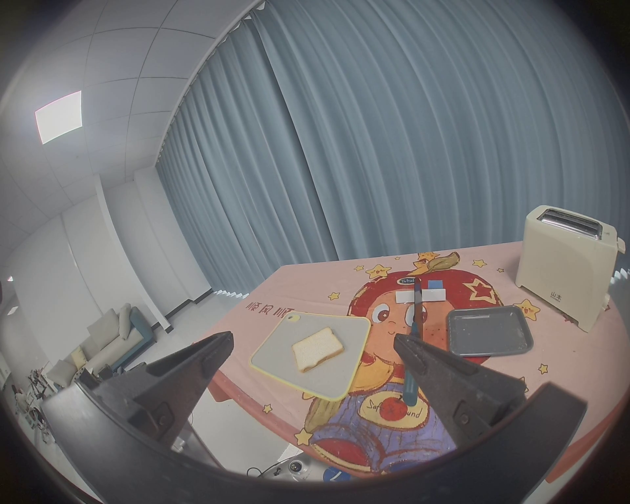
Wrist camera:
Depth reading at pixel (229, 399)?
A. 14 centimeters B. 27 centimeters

B

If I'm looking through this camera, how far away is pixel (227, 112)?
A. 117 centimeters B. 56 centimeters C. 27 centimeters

A

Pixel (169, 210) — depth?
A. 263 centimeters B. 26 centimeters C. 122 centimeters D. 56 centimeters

A

